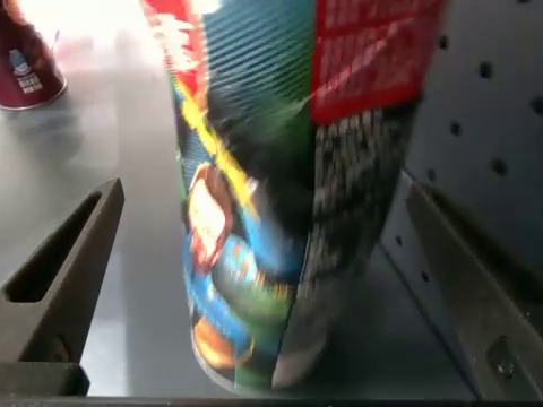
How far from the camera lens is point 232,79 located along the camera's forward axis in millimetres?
71

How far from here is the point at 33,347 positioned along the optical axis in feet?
0.210

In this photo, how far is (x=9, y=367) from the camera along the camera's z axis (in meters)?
0.058

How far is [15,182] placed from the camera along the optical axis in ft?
0.868

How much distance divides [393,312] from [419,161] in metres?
0.085

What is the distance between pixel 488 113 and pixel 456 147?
22mm

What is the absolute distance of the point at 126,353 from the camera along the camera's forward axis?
0.192 m

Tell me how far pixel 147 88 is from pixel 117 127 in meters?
0.063

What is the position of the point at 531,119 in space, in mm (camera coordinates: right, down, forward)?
(84, -28, 126)

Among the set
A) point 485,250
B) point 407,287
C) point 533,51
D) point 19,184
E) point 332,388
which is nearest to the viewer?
point 485,250

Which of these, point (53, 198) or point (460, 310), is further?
point (53, 198)

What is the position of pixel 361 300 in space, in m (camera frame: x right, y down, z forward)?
(0.051, 0.056, 0.215)

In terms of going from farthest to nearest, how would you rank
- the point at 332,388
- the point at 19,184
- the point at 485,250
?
the point at 19,184 > the point at 332,388 > the point at 485,250

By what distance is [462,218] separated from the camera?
10.3 cm

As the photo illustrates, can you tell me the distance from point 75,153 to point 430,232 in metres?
0.279

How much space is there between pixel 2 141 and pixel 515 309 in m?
0.360

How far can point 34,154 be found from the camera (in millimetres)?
286

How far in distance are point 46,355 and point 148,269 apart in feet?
0.536

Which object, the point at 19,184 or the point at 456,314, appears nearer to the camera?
the point at 456,314

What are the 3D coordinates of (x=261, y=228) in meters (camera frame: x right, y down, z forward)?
(-0.003, 0.006, 0.093)

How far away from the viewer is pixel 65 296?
7.7 centimetres

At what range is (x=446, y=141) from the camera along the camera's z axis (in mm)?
170

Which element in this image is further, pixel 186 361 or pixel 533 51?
pixel 186 361
